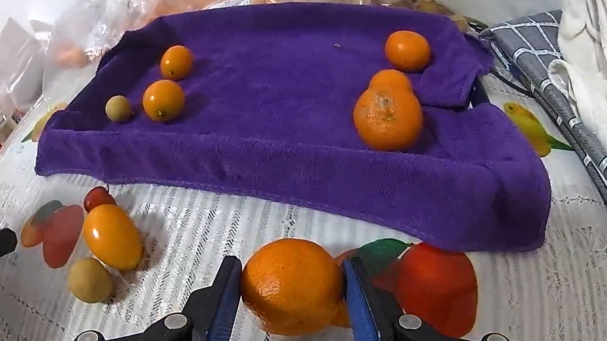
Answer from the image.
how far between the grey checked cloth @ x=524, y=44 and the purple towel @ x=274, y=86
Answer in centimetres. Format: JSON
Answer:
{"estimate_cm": 24}
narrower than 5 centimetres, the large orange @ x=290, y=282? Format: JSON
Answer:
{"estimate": true}
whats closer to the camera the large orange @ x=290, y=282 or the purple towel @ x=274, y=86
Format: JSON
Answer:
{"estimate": "large orange"}
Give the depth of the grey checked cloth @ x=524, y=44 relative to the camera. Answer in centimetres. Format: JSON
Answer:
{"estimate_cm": 20}
